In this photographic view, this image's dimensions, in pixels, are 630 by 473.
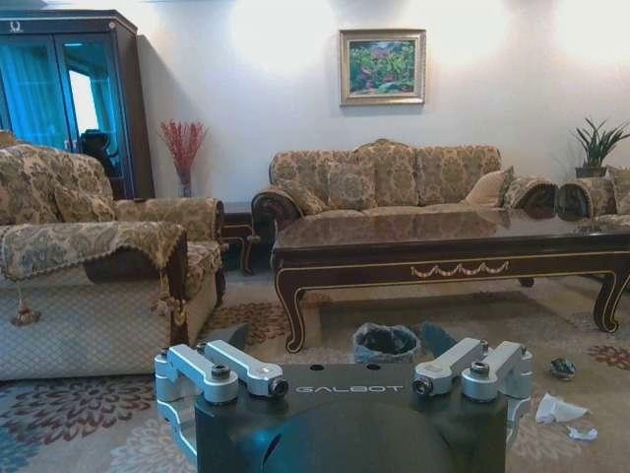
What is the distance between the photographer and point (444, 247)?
1.746 metres

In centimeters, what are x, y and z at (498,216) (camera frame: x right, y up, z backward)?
(110.7, 15.1, -234.3)

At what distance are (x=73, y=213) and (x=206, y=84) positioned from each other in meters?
2.210

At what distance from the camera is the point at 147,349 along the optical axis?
1.555 metres

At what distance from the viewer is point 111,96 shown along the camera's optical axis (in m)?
3.175

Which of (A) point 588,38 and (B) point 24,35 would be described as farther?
(A) point 588,38

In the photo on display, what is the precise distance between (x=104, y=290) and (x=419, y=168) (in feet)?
9.134

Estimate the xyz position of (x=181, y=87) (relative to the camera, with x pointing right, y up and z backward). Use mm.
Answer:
(-1235, 1416, -3550)

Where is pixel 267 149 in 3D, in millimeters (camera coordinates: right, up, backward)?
(-463, 874, -3689)

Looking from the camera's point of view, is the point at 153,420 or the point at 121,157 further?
the point at 121,157

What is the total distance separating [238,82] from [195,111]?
487 millimetres

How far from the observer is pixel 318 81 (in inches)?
141.36

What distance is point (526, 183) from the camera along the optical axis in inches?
115.11

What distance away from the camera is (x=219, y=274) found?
2.401 m

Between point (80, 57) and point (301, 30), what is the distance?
1870 mm

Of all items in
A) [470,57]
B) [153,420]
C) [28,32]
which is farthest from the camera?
[470,57]

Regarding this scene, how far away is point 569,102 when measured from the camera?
370.0cm

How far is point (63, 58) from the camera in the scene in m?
3.103

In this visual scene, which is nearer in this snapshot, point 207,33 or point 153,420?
point 153,420

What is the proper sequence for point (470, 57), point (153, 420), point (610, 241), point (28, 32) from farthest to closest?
point (470, 57) > point (28, 32) > point (610, 241) > point (153, 420)

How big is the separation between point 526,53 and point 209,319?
3.666m

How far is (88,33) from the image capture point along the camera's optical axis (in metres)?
3.039

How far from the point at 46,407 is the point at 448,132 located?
11.923ft
